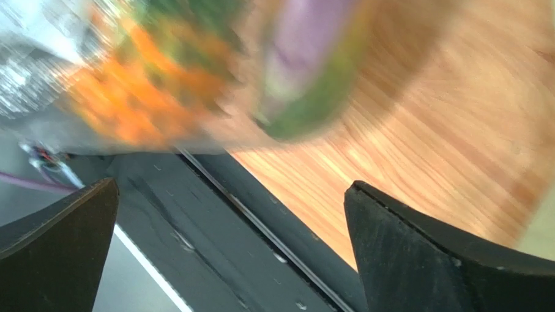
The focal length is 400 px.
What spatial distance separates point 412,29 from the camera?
290mm

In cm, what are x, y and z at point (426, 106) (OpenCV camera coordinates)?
(10.5, -3.5, 29.4)

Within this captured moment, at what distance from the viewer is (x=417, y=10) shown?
0.287m

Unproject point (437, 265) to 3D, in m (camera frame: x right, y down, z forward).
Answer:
(0.033, 0.023, 0.087)

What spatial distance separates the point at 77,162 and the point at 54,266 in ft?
1.270

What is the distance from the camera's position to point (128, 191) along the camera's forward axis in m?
0.413

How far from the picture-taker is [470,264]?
0.077m

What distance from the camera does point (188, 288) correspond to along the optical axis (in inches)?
15.69

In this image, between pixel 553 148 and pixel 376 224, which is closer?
pixel 376 224

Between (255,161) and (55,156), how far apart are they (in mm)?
263

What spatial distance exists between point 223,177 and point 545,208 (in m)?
0.240

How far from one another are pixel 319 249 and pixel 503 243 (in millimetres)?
132

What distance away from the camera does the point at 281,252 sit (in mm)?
357

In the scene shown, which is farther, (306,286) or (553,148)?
(306,286)

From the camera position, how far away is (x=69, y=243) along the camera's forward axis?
10.3cm

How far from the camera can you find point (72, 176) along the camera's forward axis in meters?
0.445

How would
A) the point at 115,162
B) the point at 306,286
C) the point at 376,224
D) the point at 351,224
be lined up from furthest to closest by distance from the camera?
the point at 115,162 → the point at 306,286 → the point at 351,224 → the point at 376,224

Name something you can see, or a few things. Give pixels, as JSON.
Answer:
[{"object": "purple eggplant", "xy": [321, 8]}]
